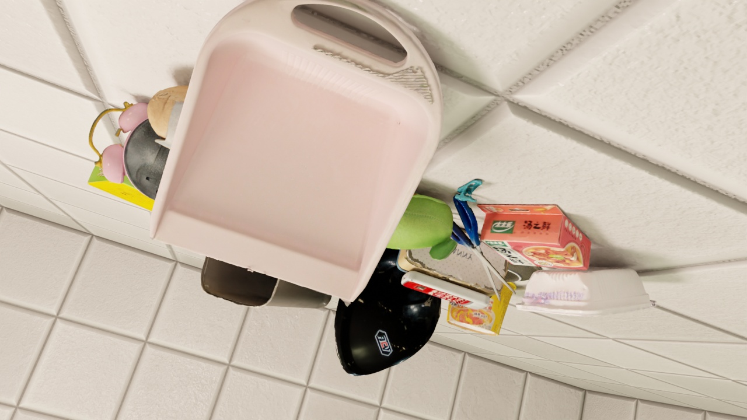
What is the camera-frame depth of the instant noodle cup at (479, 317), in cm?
111.4
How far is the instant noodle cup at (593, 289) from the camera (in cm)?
78.0
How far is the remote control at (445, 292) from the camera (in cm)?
83.5
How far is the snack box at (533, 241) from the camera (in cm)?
71.6
